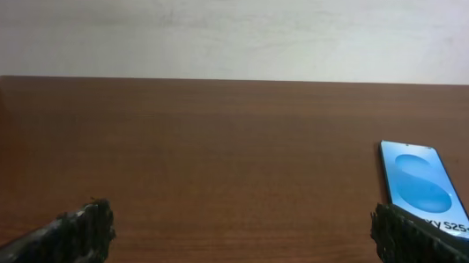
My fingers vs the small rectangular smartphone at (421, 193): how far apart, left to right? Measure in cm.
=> 20.4 cm right
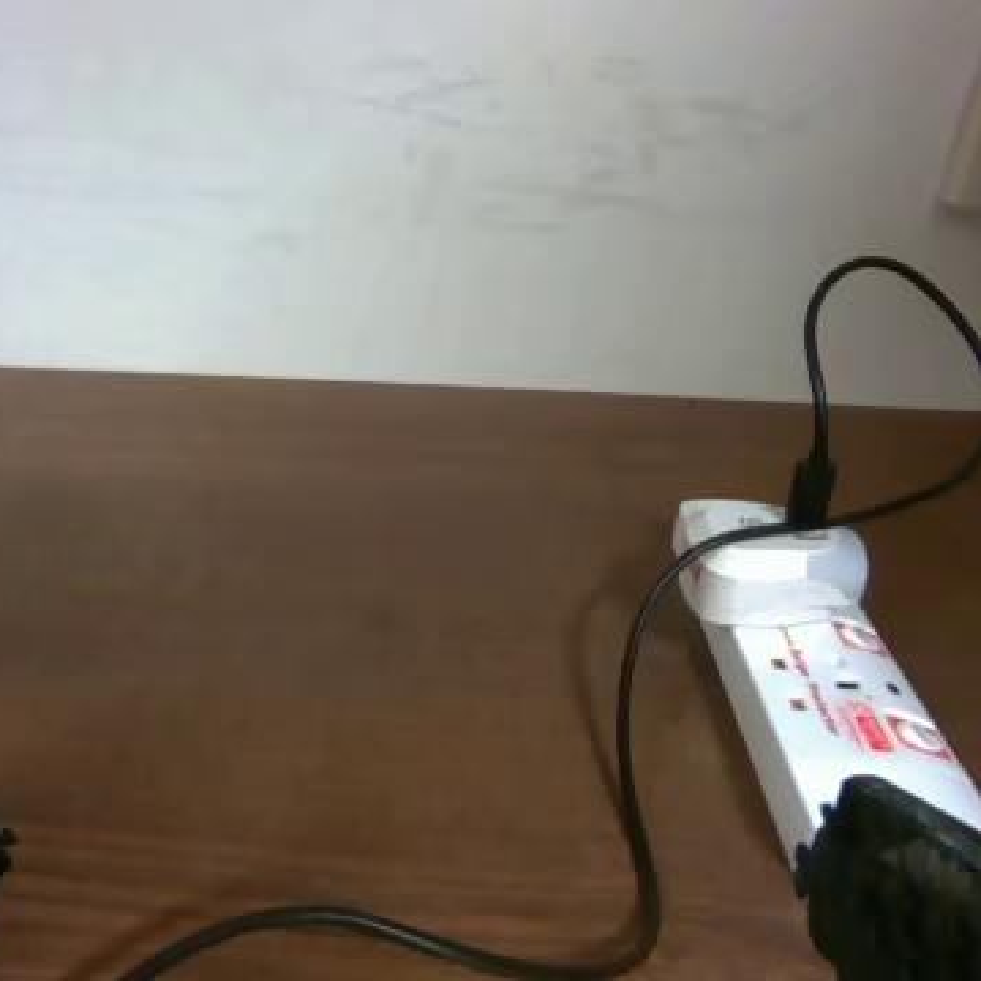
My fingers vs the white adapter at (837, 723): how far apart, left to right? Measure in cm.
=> 15.1 cm right
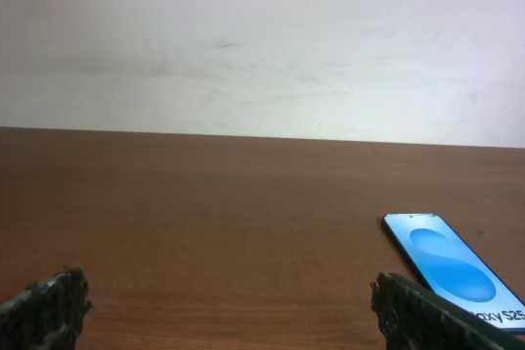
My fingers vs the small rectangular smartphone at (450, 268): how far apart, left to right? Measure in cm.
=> 22.4 cm right
